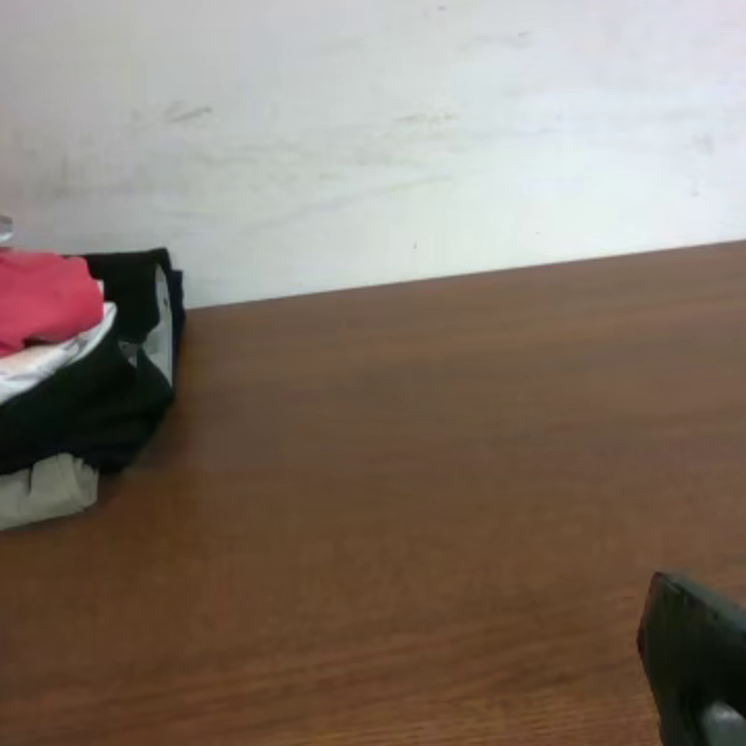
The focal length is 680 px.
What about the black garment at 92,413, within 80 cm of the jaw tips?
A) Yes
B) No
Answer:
A)
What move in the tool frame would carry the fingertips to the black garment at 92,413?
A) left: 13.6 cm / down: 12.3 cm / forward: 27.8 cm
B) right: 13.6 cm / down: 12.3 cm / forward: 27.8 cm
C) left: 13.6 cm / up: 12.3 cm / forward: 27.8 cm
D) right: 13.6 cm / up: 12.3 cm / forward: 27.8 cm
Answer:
A)
